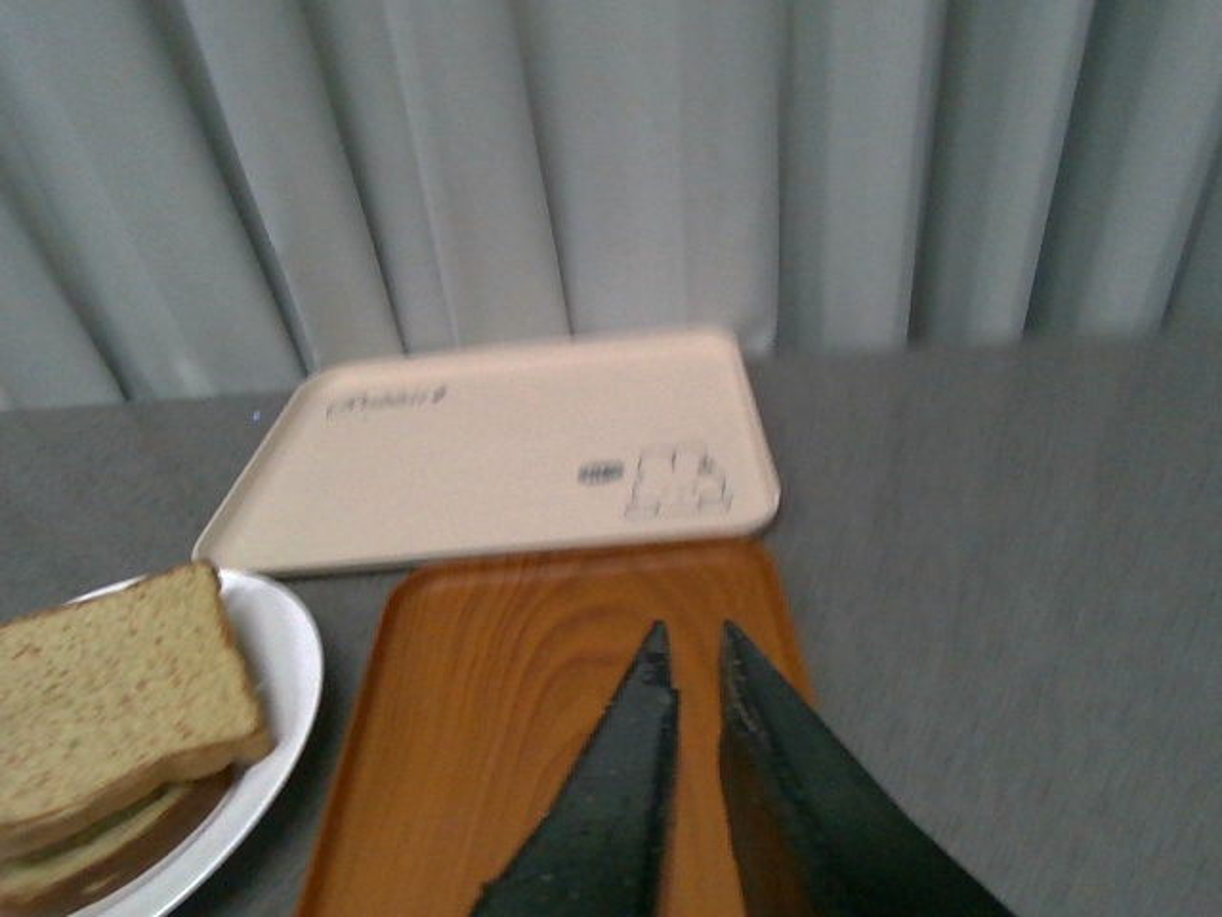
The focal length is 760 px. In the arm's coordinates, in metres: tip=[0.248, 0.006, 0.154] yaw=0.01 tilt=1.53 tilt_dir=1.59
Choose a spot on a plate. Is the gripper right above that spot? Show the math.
Plate: at (287, 679)
Spot straight below the gripper: below the picture
Error right in the picture ≈ -0.192 m
Error up in the picture ≈ 0.182 m
Picture right, in the arm's axes = (cos(yaw), sin(yaw)) = (cos(0.01), sin(0.01)) = (1.000, 0.010)
Picture up, in the arm's axes = (-sin(yaw), cos(yaw)) = (-0.010, 1.000)
Move = error right · picture right + error up · picture up = -0.192 · (1.000, 0.010) + 0.182 · (-0.010, 1.000) = (-0.194, 0.180) m
Target = tip + move = (0.248, 0.006) + (-0.194, 0.180) = (0.054, 0.186) m
Length of the move = √((-0.194)² + 0.180²) = 0.265 m
Lined up (within 0.02 m)? 0.265 ≥ 0.02, so no
